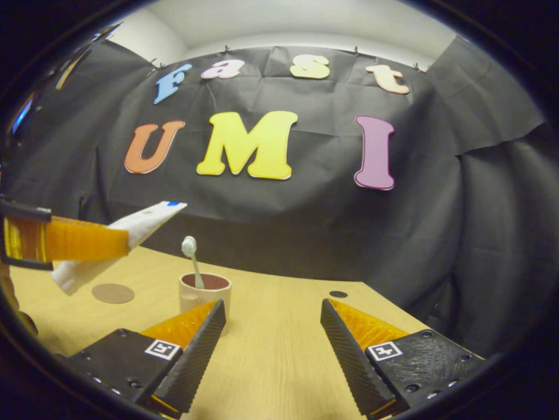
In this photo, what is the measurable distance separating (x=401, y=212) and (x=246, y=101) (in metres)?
0.796

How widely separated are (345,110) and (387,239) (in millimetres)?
593

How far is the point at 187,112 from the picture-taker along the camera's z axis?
29.00 inches

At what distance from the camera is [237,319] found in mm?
312

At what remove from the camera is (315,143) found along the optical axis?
64.9 centimetres

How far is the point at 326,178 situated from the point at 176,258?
0.636 meters

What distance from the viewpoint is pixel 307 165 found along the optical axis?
64.1cm

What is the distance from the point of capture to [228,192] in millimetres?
657

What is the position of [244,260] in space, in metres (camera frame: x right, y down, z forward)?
(-0.124, 0.200, 0.661)

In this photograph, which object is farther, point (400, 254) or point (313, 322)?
point (400, 254)

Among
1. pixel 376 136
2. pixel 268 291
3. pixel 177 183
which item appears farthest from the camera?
pixel 177 183

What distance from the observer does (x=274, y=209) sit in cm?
63.7

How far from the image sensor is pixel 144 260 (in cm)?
52.8

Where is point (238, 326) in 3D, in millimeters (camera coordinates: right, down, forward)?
(-74, 237, 286)

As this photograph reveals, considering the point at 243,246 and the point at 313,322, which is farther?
the point at 243,246

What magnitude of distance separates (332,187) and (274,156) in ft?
0.760

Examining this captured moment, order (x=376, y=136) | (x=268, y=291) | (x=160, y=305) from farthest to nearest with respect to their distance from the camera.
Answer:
1. (x=376, y=136)
2. (x=268, y=291)
3. (x=160, y=305)

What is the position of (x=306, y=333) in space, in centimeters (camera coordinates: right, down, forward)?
(5.0, 25.3, 28.5)

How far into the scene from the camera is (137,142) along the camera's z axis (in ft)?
2.389

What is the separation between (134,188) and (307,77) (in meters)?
0.976

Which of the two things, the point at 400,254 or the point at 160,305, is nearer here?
the point at 160,305

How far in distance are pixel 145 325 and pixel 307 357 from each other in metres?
0.270

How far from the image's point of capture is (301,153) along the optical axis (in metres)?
0.650
